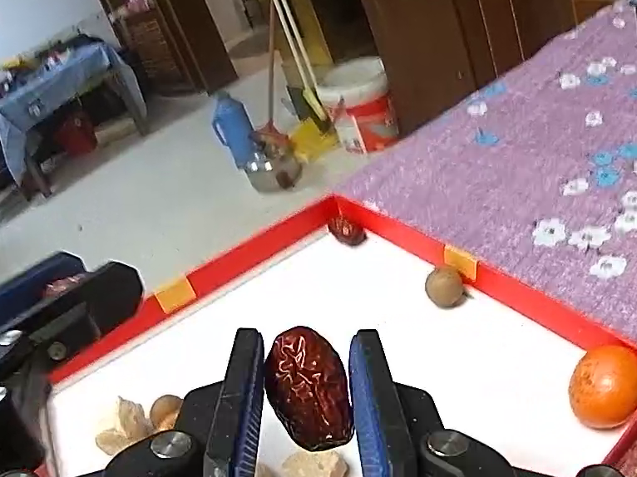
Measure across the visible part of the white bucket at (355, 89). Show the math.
True span ≈ 25.3 cm
Opposite edges: (330, 113), (389, 99)
Span in the image = √((389 − 330)² + (113 − 99)²) = 61 px
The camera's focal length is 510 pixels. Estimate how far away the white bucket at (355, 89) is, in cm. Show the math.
Distance from the camera = focal length × true span ÷ span in the image = 510 × 25.3 ÷ 61 = 211.5 cm
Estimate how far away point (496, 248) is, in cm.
31.1
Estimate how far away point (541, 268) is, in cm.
28.0
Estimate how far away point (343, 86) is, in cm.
202.9
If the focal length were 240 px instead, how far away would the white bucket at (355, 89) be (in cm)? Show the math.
Distance from the camera = focal length × true span ÷ span in the image = 240 × 25.3 ÷ 61 = 99.5 cm
